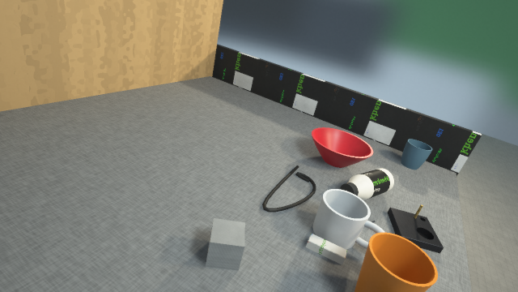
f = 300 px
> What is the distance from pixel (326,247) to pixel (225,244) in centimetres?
Around 15.1 centimetres
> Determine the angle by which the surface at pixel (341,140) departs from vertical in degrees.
Around 39 degrees
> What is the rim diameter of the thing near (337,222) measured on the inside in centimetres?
Around 6.4 centimetres
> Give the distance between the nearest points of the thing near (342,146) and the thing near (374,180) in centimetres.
Around 2.9 centimetres
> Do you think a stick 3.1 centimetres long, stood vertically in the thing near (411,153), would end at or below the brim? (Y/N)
Y
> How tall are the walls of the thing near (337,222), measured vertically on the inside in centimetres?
Around 5.4 centimetres
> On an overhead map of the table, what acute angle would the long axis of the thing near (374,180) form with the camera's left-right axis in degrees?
Around 36 degrees
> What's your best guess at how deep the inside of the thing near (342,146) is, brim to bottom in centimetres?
Around 4.7 centimetres
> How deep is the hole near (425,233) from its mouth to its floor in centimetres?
Around 1.1 centimetres
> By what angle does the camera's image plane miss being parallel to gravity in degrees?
Around 26 degrees
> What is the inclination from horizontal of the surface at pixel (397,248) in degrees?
Around 81 degrees
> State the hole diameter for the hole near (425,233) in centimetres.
Around 2.8 centimetres
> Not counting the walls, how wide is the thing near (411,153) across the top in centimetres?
Around 5.4 centimetres
